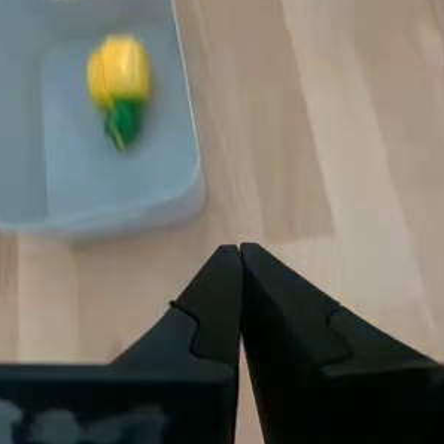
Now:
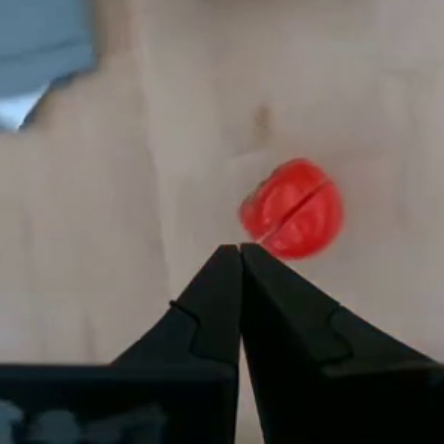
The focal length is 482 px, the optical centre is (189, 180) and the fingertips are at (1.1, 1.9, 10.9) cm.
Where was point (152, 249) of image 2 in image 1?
out of view
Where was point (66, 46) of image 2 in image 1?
out of view
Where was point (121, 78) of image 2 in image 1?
[2, 316]
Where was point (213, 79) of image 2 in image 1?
[81, 316]
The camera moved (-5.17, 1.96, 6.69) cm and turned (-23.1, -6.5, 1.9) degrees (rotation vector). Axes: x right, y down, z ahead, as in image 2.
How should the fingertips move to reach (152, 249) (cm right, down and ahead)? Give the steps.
In image 1: out of view, so can't triangulate
Depth by eye ≈ 31.5 cm
Right of the camera = (x − centre x) × depth / focal length = (152 − 189) × 31.5 / 482 = -2.4 cm
Down from the camera = (y − centre y) × depth / focal length = (249 − 180) × 31.5 / 482 = 4.5 cm
From the fingertips = (right, down, depth) − fingertips = (-2.4, 4.5, 31.5) − (1.1, 1.9, 10.9) = (-3.5, 2.6, 20.6) cm
Between the fingers? no
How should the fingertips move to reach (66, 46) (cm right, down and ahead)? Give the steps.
In image 1: out of view, so can't triangulate
Depth by eye ≈ 30.6 cm
Right of the camera = (x − centre x) × depth / focal length = (66 − 189) × 30.6 / 482 = -7.8 cm
Down from the camera = (y − centre y) × depth / focal length = (46 − 180) × 30.6 / 482 = -8.5 cm
From the fingertips = (right, down, depth) − fingertips = (-7.8, -8.5, 30.6) − (1.1, 1.9, 10.9) = (-8.9, -10.4, 19.7) cm
Between the fingers? no
